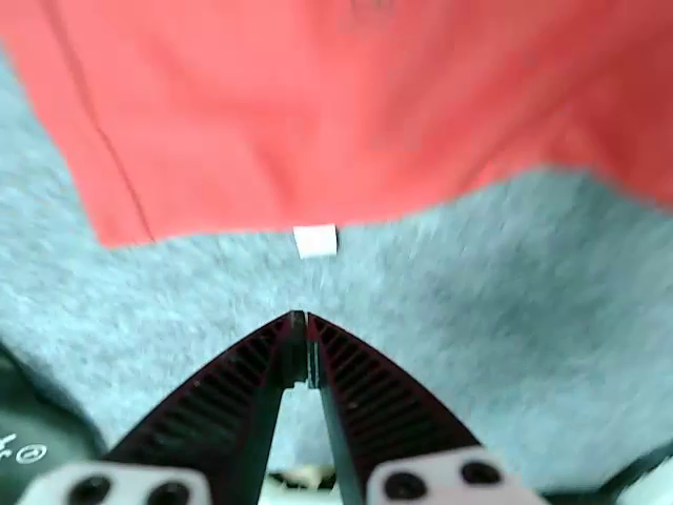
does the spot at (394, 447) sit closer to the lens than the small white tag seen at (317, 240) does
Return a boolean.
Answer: True
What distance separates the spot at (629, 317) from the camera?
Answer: Approximately 20.0 cm.
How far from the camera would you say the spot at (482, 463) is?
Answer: Approximately 7.7 cm.
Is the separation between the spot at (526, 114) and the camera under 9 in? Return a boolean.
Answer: True
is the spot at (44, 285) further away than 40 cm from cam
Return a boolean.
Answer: False
